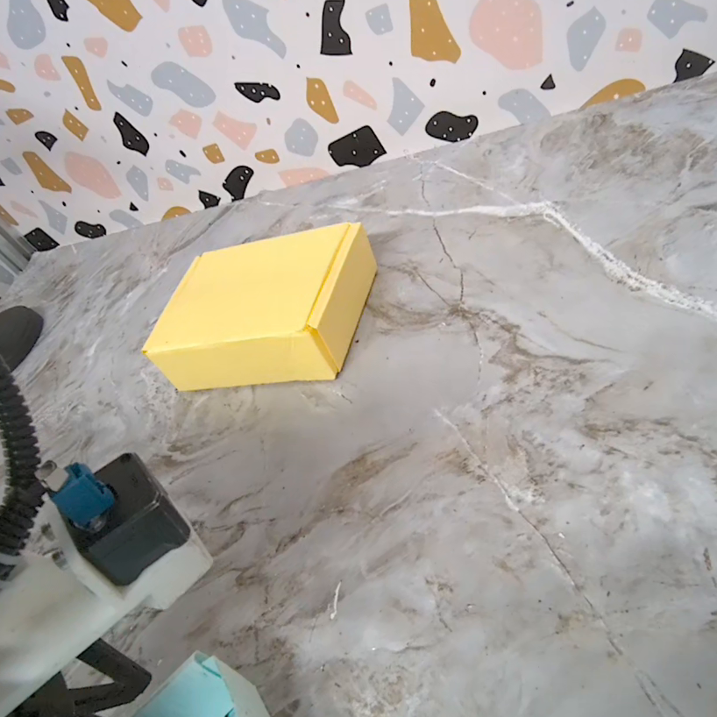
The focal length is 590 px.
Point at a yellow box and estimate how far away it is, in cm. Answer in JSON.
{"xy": [259, 321], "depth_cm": 39.8}
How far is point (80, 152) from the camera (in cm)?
66.1
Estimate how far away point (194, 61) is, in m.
0.550
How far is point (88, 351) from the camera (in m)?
0.567
